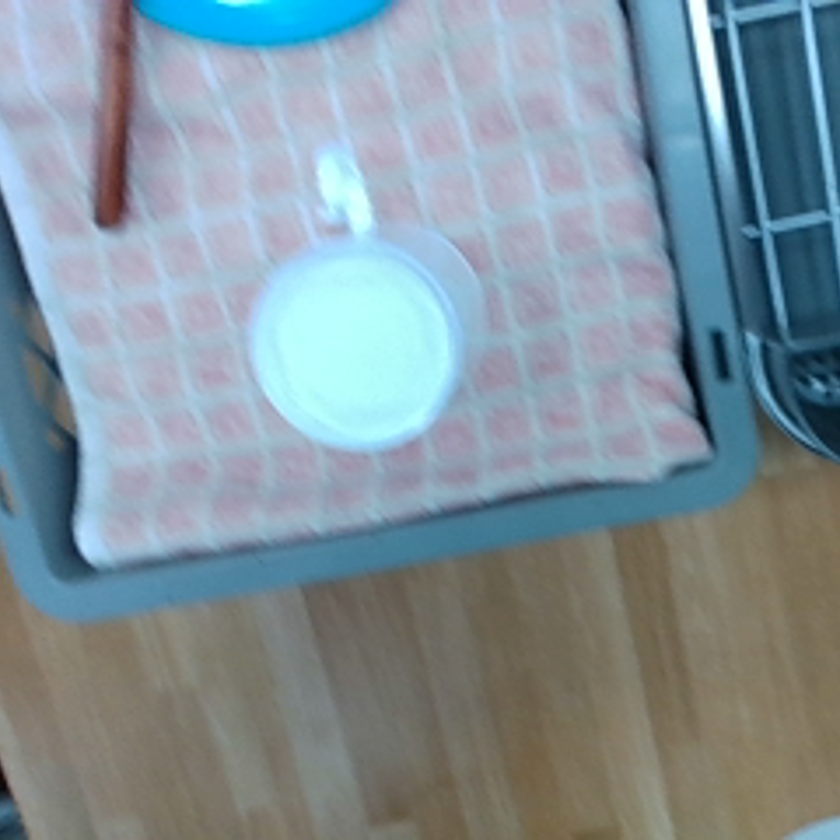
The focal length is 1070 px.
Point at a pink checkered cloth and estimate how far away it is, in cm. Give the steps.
Location: (488, 117)
Opposite edges: (37, 289), (651, 185)
Apparent span = sqrt((651 - 37)**2 + (289 - 185)**2) = 623 px
Actual span ~ 24.6 cm
Distance = focal length * actual span / apparent span = 1070 * 24.6 / 623 = 42.3 cm
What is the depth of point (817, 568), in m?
0.542
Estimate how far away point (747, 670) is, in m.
0.556
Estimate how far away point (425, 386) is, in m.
0.345
